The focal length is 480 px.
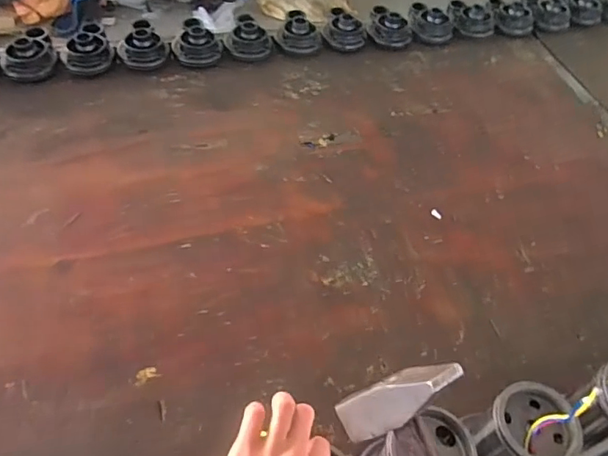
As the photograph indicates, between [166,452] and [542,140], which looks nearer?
[166,452]

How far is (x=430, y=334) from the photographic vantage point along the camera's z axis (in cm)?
78.1

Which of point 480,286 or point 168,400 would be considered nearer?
point 168,400

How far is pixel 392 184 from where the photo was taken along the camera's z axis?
0.993 m

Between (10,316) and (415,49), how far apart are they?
1.132 m

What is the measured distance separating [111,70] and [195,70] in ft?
0.666

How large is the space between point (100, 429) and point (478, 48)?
50.74 inches

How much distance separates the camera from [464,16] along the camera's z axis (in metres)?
1.349

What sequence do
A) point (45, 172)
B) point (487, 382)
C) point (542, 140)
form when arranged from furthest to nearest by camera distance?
point (542, 140), point (45, 172), point (487, 382)

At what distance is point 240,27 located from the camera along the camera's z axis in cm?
120.9

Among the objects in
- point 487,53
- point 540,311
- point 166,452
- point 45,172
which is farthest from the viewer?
point 487,53

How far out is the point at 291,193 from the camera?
0.948 metres

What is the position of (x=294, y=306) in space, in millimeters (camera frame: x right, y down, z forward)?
(-16, 129, 796)

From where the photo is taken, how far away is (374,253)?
0.878m

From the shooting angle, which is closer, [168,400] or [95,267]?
[168,400]

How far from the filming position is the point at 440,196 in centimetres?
97.2

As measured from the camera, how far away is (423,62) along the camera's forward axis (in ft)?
4.232

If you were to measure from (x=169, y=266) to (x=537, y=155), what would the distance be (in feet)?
2.745

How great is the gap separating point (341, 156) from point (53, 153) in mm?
587

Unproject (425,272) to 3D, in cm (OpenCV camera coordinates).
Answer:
(21.6, 7.8, 85.2)

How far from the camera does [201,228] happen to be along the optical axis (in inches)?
34.89

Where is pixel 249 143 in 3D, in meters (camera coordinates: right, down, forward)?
(-0.117, -0.181, 1.037)

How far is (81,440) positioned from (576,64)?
1.510m
